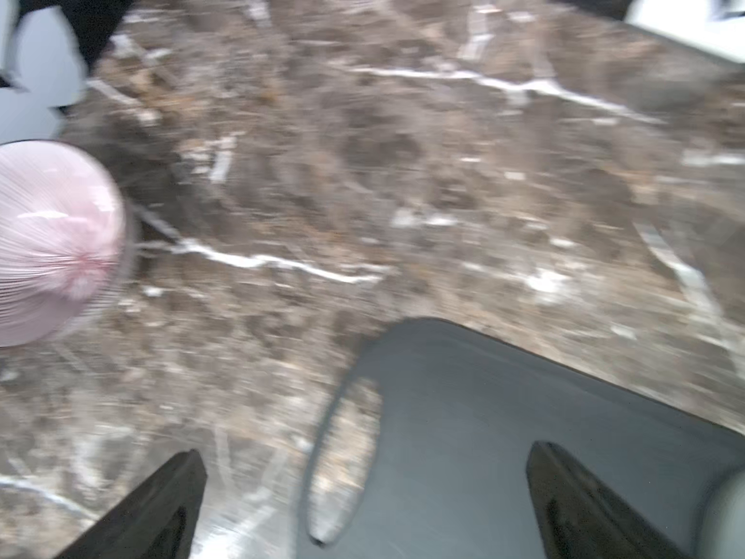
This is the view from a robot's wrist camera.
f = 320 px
In this image, the depth of the marble is roughly 27.2 cm.
In the wrist camera image, pointing straight at the marble requires the gripper to move up.
Seen from the wrist camera, the marble is offset from the fingertips by 12.5 cm to the right.
